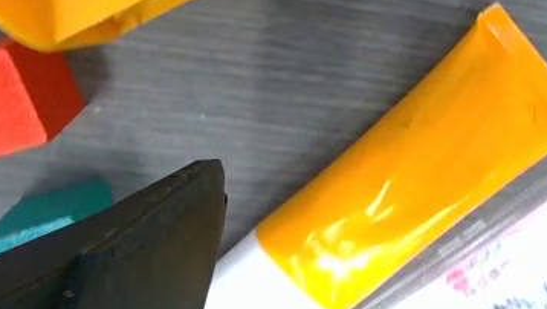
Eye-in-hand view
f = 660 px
Query: What's the depth of the point at (344, 60) in this frame (inches)? Return JSON.
Result: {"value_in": 7.1}
Query: Depth of the point at (448, 253) from the viewer (inches)? Return JSON.
Result: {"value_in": 7.7}
Query: The point at (344, 60) from the point at (147, 77), distance (inches)? Return JSON.
Result: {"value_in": 2.1}
Query: i need the depth for the point at (313, 69)
I need it in inches. Return JSON.
Result: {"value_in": 7.1}
Query: The point at (268, 176) — depth (inches)? Return JSON.
Result: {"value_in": 7.6}
Query: Tell me how far into the scene the point at (147, 77) sits, measured from the camera. I need it in inches. Return JSON.
Result: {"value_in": 7.3}
